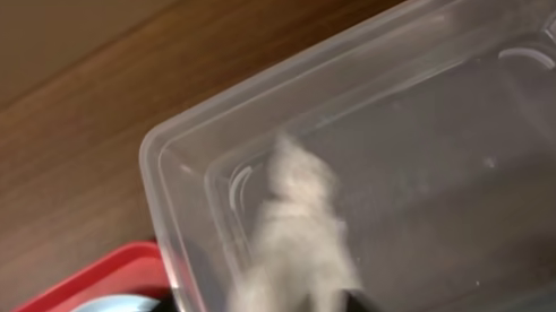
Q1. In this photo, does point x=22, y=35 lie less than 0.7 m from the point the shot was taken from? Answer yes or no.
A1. Yes

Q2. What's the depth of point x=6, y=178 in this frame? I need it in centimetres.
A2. Around 36.9 cm

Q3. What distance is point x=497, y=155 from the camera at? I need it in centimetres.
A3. Around 28.4 cm

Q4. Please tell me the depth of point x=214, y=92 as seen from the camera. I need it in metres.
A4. Around 0.346 m

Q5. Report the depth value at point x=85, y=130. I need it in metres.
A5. Around 0.364 m

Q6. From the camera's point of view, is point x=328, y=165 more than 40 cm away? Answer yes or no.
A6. No

